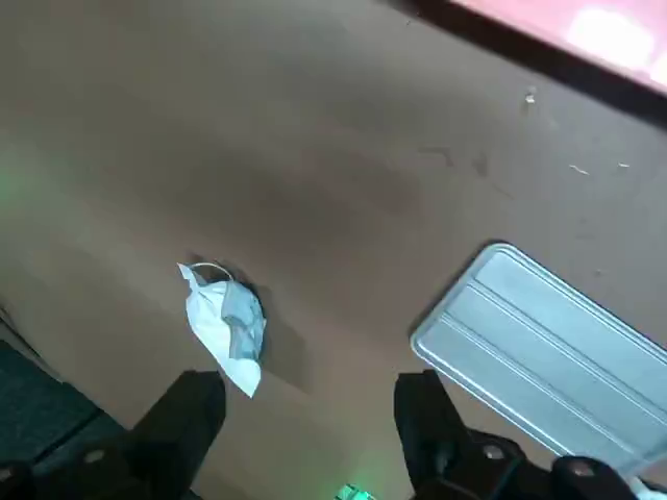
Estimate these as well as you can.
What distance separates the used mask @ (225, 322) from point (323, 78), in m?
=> That's roughly 0.260 m.
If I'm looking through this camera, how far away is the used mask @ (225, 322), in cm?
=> 42.3 cm from the camera.
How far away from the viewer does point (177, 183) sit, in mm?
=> It's about 469 mm away.
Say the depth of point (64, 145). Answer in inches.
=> It's 20.4 in away.
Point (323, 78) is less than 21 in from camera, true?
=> yes
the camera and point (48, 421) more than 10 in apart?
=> yes
